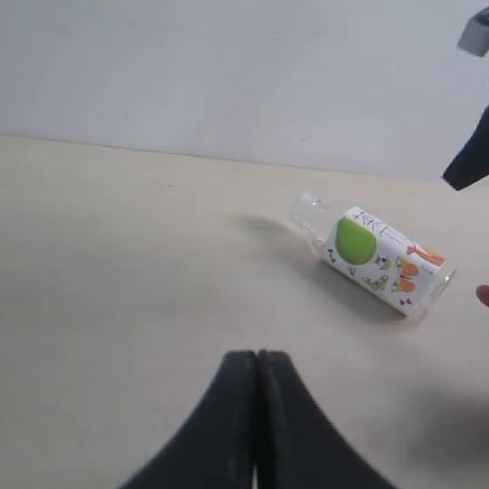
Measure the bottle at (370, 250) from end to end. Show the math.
Actual span: about 20.3 cm
Edges: (295, 201), (439, 296)
Span in the image = sqrt((439 - 295)^2 + (296 - 201)^2) = 173 px
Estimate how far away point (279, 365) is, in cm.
10.8
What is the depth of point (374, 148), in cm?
81.2
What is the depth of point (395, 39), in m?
0.70
